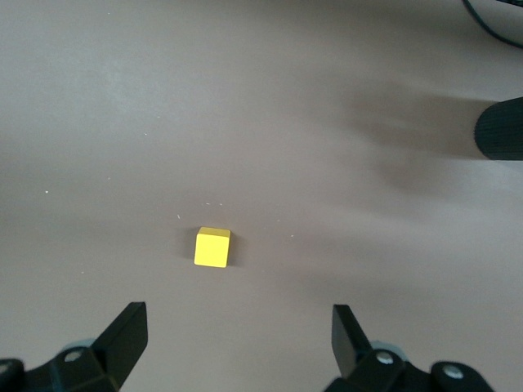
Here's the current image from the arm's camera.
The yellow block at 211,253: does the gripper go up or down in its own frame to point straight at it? down
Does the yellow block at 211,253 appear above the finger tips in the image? yes
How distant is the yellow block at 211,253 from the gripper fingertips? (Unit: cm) around 32.5 centimeters
